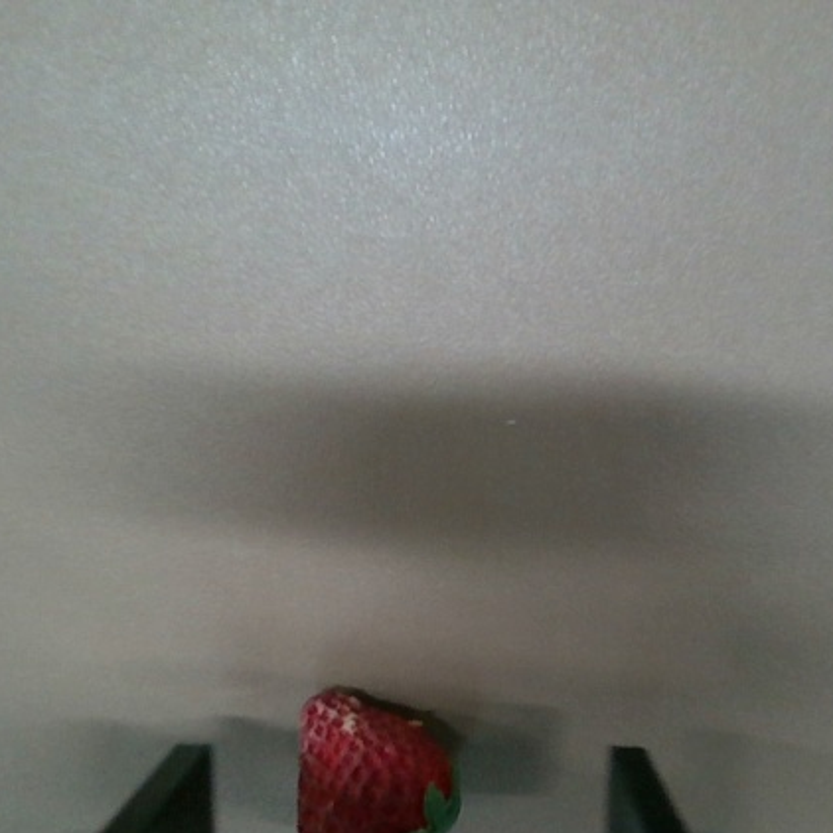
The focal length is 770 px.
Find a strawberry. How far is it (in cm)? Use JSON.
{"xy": [379, 800], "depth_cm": 13.8}
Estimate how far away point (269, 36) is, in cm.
12.8
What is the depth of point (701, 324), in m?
0.14
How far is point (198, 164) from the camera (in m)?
0.13
